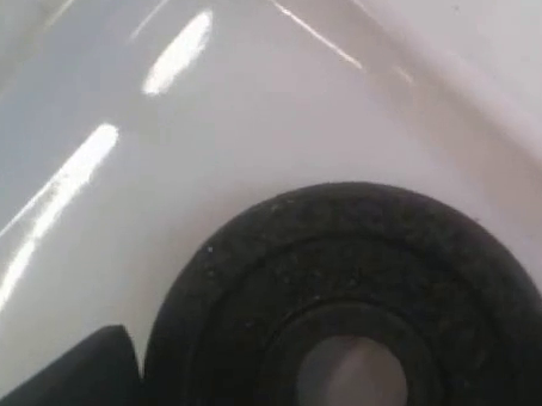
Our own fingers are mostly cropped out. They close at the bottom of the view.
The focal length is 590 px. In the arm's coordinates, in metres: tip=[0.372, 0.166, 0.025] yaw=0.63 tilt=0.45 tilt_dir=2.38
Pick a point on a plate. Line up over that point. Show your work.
Plate: pixel (468, 361)
Going straight down, the gripper lands at: (347, 384)
Gap right in the picture ~ 0.025 m
Gap up in the picture ~ 0.007 m
Picture right, in the arm's axes = (cos(yaw), sin(yaw)) = (cos(0.63), sin(0.63)) = (0.808, 0.589)
Picture up, in the arm's axes = (-sin(yaw), cos(yaw)) = (-0.589, 0.808)
Move = gap right * picture right + gap up * picture up = 0.025 * (0.808, 0.589) + 0.007 * (-0.589, 0.808) = (0.016, 0.020) m
Goal = tip + move = (0.372, 0.166) + (0.016, 0.020) = (0.388, 0.186) m
Length of the move = sqrt(0.016**2 + 0.020**2) = 0.026 m
Lined up to begin with (within 0.02 m)? 0.026 >= 0.02, so no
